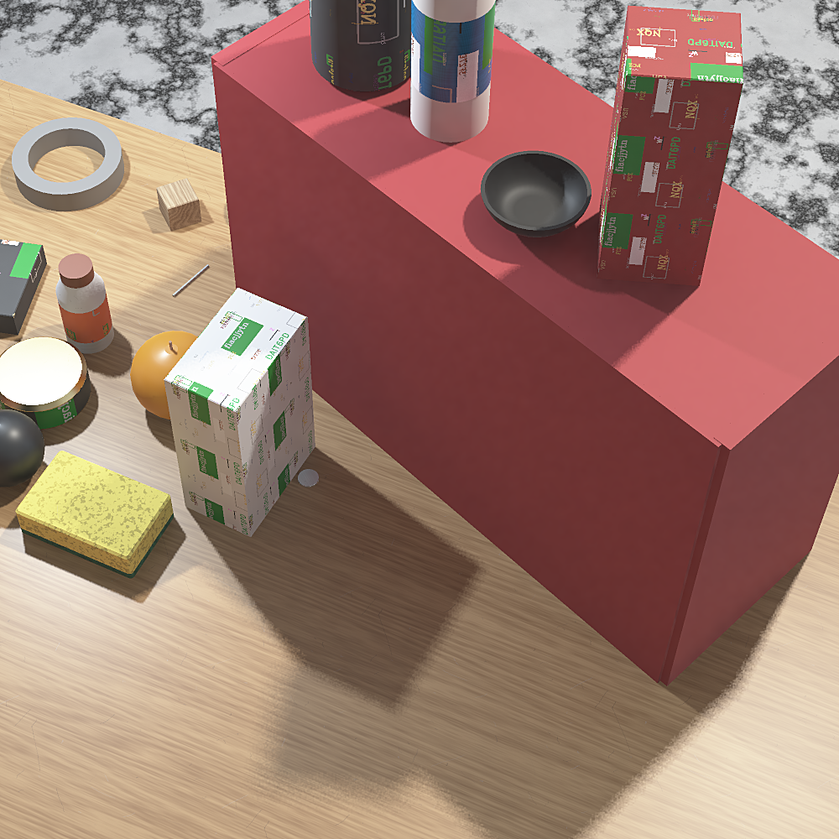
* **the sponge at (96, 513) z-depth (cm):** 144
* **distant one of the box at (668, 143), the can at (44, 380):** can
* **the spot at (721, 796) depth estimate (cm):** 133
* **depth at the spot at (593, 257) (cm):** 123
* **the spot at (44, 391) camera distance (cm):** 152
* **distance from the box at (668, 143) to the sponge at (96, 513) (cm):** 60
* **the spot at (344, 133) distance to camera (cm):** 130
